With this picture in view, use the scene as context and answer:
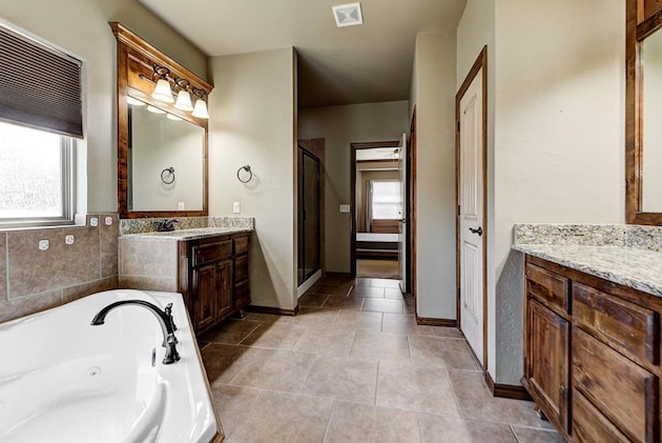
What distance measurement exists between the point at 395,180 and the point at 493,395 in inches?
271

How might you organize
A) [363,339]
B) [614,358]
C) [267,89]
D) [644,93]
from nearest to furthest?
[614,358] → [644,93] → [363,339] → [267,89]

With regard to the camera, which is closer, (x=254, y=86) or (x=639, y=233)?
(x=639, y=233)

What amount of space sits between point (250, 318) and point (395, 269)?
308 cm

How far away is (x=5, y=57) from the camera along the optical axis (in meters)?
1.53

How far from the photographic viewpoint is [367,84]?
389 cm

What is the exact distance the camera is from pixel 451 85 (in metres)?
2.63

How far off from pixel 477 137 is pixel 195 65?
2.79m

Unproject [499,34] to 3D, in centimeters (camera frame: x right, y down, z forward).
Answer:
(95, -105, 161)

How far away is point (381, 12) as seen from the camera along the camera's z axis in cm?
239

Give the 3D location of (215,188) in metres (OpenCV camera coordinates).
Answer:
(-1.24, -0.35, 3.10)

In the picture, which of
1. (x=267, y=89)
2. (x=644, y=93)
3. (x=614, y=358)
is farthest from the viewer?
(x=267, y=89)

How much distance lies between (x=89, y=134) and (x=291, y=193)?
5.31 feet

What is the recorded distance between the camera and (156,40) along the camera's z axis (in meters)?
2.49

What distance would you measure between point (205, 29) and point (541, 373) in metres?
3.54

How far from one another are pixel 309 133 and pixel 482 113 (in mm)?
3386

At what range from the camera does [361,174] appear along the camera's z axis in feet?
26.7

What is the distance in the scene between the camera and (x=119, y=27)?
2099 mm

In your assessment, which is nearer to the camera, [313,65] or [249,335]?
[249,335]

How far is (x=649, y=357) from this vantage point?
2.62 ft

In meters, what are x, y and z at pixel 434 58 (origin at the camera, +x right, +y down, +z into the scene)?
(0.96, -1.52, 2.67)

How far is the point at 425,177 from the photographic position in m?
2.69

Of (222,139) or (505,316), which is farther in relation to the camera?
(222,139)
